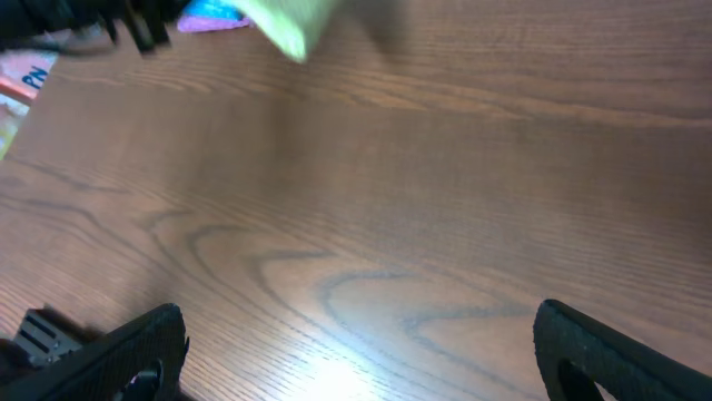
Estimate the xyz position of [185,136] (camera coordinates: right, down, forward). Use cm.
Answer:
(-25.1, -9.4, 53.8)

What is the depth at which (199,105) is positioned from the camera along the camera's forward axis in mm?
546

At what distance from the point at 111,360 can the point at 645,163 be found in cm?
38.3

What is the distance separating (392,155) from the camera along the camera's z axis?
1.307 feet

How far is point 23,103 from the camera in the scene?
926 millimetres

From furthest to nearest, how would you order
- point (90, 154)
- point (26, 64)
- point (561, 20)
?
1. point (26, 64)
2. point (90, 154)
3. point (561, 20)

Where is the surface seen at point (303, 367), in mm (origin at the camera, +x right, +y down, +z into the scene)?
(-50, 170, 364)

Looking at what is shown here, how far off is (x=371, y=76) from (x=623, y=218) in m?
0.300

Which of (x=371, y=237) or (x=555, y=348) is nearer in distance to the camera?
(x=555, y=348)

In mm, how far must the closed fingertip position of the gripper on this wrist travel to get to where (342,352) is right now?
284

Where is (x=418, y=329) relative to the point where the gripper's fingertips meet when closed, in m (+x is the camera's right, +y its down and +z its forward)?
(0.061, 0.085, 0.238)

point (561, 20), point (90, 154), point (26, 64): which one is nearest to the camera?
point (561, 20)

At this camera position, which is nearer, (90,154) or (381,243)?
(381,243)

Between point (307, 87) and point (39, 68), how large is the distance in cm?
92.4

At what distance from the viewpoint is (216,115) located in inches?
20.68

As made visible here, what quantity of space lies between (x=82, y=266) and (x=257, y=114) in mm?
356

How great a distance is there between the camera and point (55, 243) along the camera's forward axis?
0.584 meters

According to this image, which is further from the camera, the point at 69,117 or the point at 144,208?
the point at 69,117

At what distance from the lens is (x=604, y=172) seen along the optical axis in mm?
314

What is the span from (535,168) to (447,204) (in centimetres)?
8.7

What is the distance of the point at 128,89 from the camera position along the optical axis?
2.089 ft

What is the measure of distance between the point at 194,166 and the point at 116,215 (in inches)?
6.16

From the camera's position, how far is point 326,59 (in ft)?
1.570

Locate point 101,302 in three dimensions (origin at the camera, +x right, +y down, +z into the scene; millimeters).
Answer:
(-353, 145, 504)

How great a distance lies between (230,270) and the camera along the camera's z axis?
0.434 metres

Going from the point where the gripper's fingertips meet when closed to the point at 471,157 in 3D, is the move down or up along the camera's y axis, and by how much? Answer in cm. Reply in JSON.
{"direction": "up", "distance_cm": 7.7}

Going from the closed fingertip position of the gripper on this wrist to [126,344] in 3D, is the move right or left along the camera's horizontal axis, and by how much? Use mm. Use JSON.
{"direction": "left", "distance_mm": 48}
